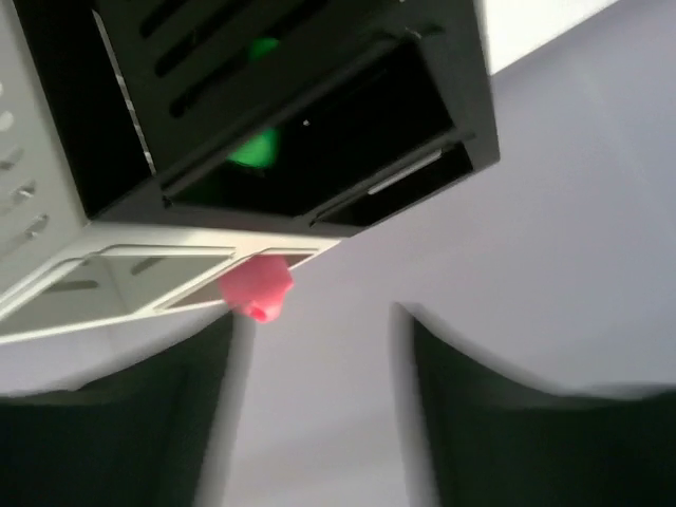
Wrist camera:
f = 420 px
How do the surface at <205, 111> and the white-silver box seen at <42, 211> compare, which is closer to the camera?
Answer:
The surface at <205, 111> is closer to the camera.
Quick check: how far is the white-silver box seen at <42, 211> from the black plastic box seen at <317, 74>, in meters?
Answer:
About 0.096 meters apart.
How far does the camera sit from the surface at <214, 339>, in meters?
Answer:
It's roughly 0.121 meters from the lens.
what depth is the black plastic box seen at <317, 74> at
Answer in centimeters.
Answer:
Its depth is about 8.7 centimeters.
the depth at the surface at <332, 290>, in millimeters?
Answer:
570 millimeters, roughly.
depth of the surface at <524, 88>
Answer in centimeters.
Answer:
Close to 47.2 centimeters.
